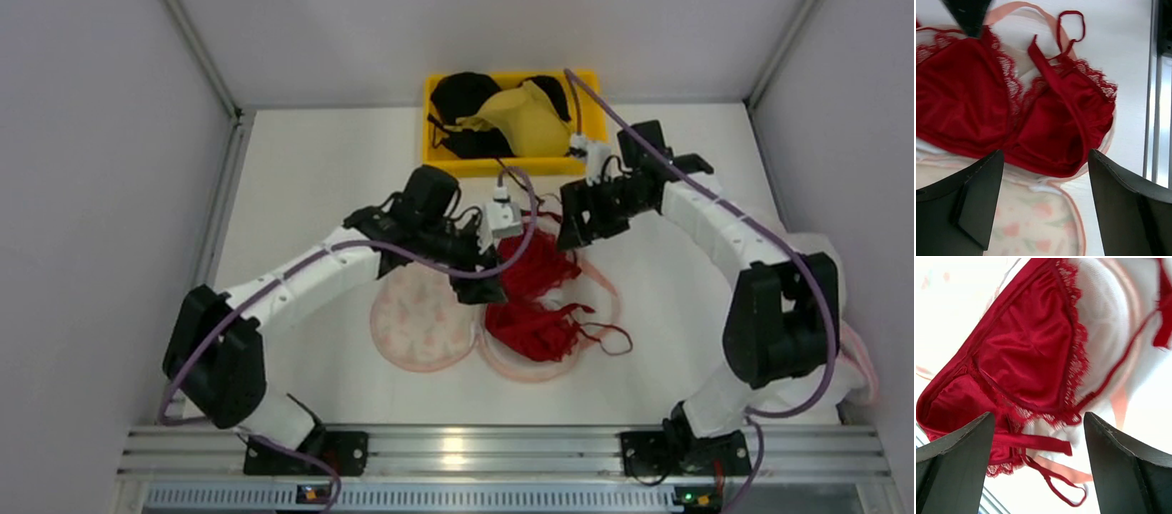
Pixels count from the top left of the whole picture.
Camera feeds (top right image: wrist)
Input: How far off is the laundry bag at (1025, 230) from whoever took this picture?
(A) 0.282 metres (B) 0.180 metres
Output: (A) 0.282 metres
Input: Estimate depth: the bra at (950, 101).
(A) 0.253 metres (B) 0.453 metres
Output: (A) 0.253 metres
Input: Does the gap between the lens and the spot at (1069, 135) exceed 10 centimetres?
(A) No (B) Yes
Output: (B) Yes
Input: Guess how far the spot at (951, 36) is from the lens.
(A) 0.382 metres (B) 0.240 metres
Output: (B) 0.240 metres
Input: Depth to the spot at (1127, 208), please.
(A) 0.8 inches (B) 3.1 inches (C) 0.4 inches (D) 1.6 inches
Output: (B) 3.1 inches
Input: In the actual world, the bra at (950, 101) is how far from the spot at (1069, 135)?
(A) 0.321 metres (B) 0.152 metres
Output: (B) 0.152 metres
